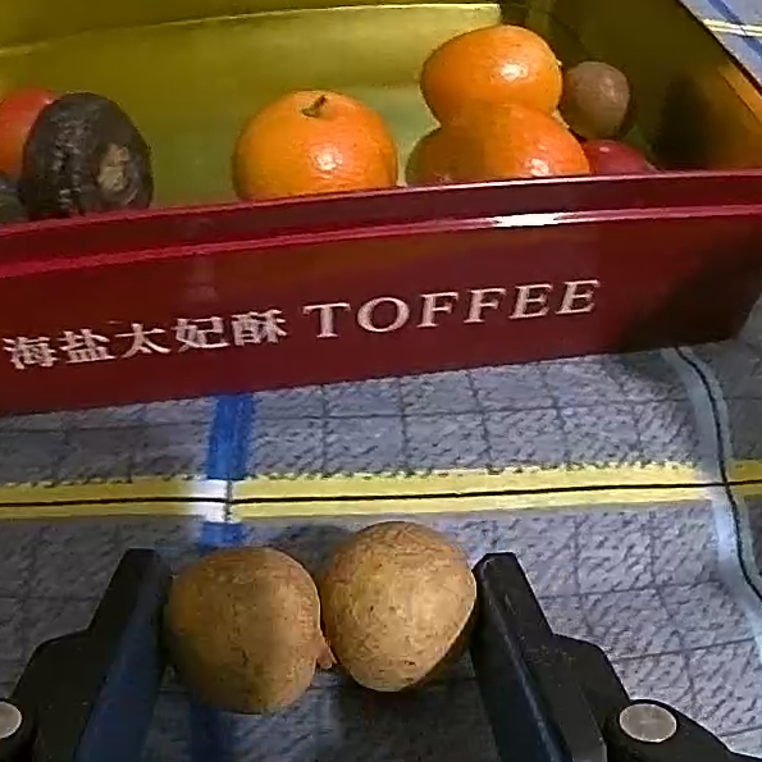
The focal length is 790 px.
> Exceeds 2 in in width: the small brown fruit seen at <393, 587>? Format: JSON
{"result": false}
> Estimate the real-world distance between the small black fruit seen at <81, 159> and the small brown fruit seen at <393, 587>. Measure in inches. Format: JSON
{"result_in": 4.9}
> Guess how far the small black fruit seen at <81, 159> is from the lens. Measure in inches. Format: JSON
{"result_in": 6.9}
> Where along the depth axis is the small brown fruit seen at <393, 587>, counting from the camera, in inches? Format: JSON
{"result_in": 4.1}
